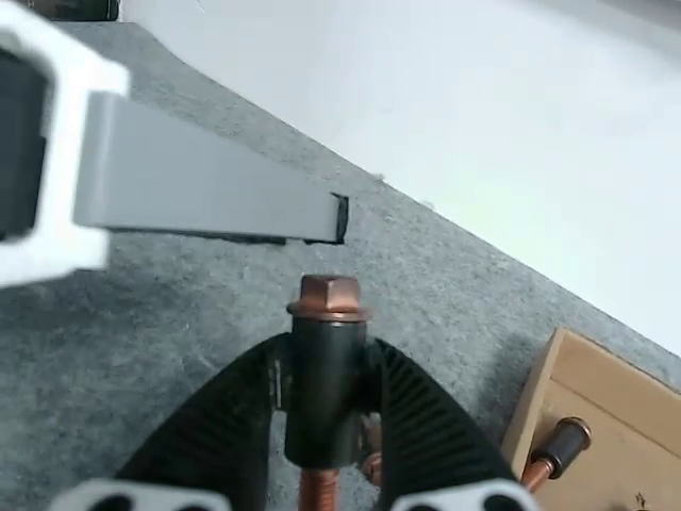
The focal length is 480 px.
- What distance is the point at [366, 50] from the camera at? (Unit: inches) Round it.
- 19 inches
- How far is the point at [261, 111] from me, looking through this camera? (Unit: inches) Round it.
- 23 inches
- How far off is the point at [256, 468] from whoever took this picture? (Unit: inches) Round it.
- 3 inches
